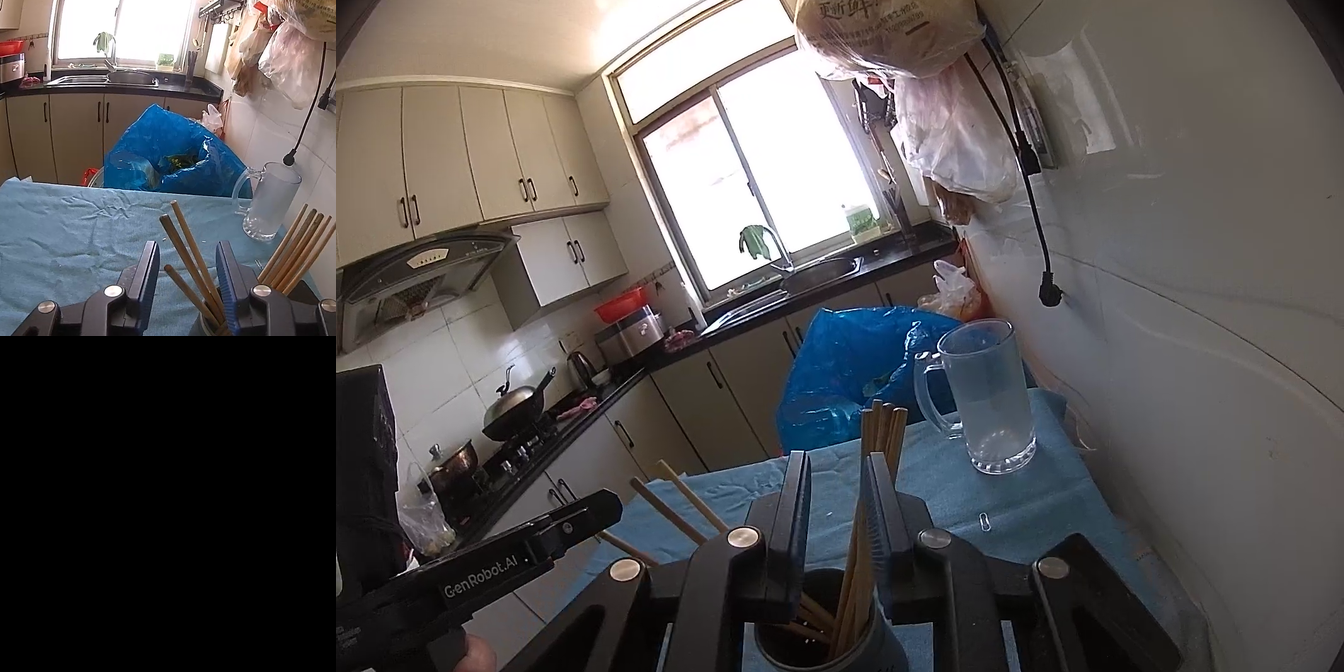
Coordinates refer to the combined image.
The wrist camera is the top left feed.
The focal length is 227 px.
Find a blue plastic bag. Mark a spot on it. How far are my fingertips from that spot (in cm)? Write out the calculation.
Where the fingertips would meet: pixel (187, 247), depth ≈ 13.1 cm
Blue plastic bag: pixel (168, 152), depth ≈ 77.5 cm
Ahead = object depth - fingertip depth = 77.5 - 13.1 = 64.4 cm
Right of the fingertips ≈ -6.7 cm
Down from the fingertips ≈ -15.9 cm
Distance = √(ahead² + right² + down²) = √(64.4² + (-6.7)² + (-15.9)²) = 66.7 cm
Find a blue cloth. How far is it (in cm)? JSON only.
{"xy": [50, 237], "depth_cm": 35.6}
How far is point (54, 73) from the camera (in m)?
1.447
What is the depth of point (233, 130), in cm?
112.7
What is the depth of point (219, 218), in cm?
49.5
